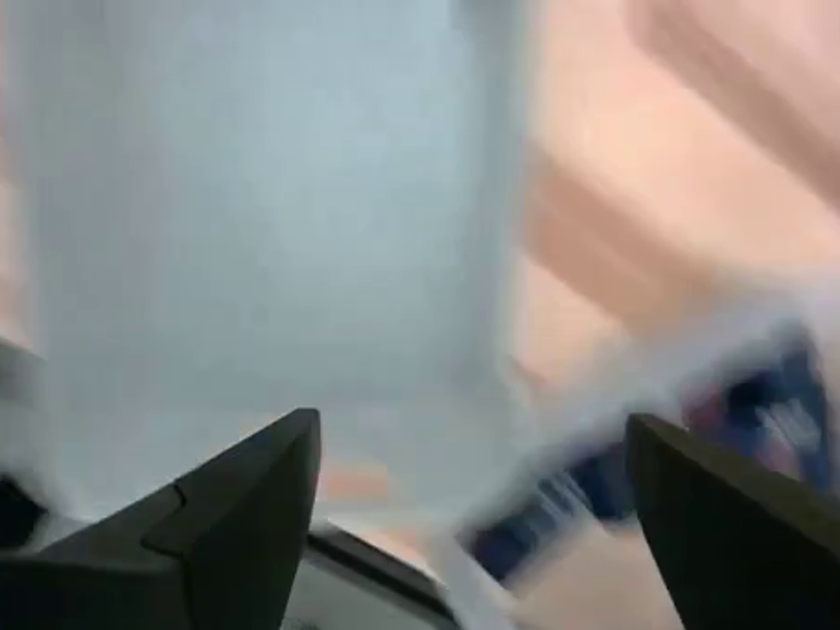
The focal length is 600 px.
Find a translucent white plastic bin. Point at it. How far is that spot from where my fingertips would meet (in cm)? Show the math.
Where the fingertips would meet: at (475, 436), depth ≈ 10.9 cm
Translucent white plastic bin: at (266, 146), depth ≈ 22.3 cm
Ahead = object depth - fingertip depth = 22.3 - 10.9 = 11.4 cm
Right of the fingertips ≈ -6.7 cm
Down from the fingertips ≈ -8.9 cm
Total distance = √(ahead² + right² + down²) = √(11.4² + (-6.7)² + (-8.9)²) = 15.9 cm
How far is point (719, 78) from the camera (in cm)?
23.4
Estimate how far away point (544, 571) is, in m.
0.28
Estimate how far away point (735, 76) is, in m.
0.23
